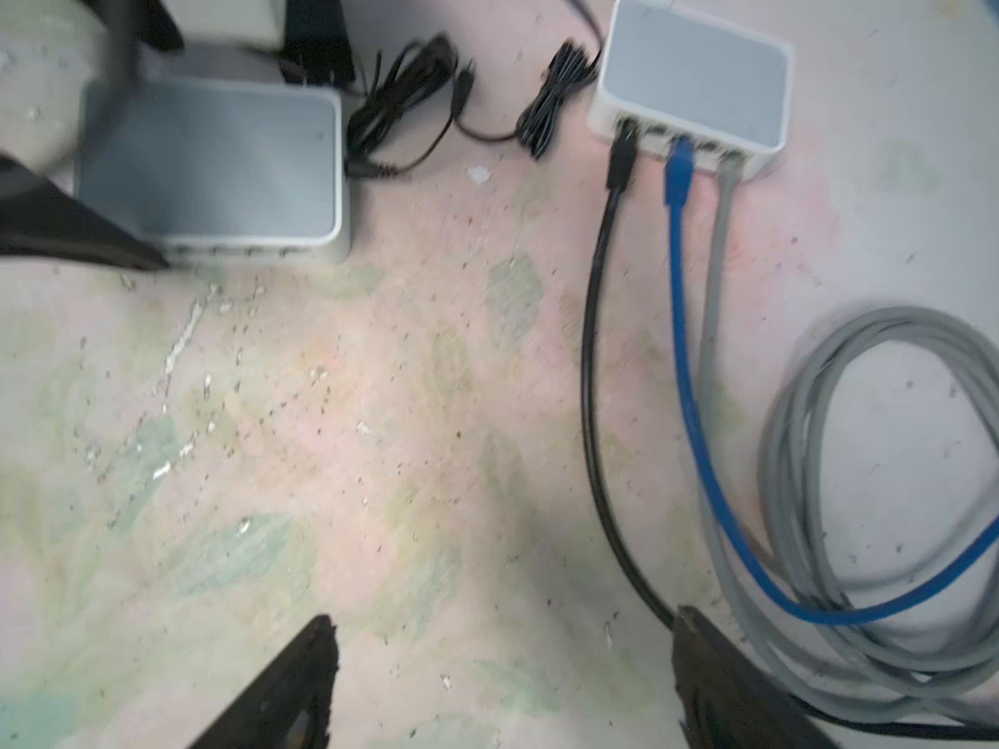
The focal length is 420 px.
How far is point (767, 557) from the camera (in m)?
0.22
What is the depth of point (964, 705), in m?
0.23
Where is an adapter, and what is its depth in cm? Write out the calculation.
Pixel: (695, 76)
Edge pixels: (602, 66), (788, 112)
Apparent span = sqrt((788 - 602)^2 + (112 - 66)^2) = 192 px
Physical span ≈ 10.5 cm
Distance from the camera = focal length * physical span / apparent span = 420 * 10.5 / 192 = 23.0 cm
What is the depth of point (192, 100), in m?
0.18
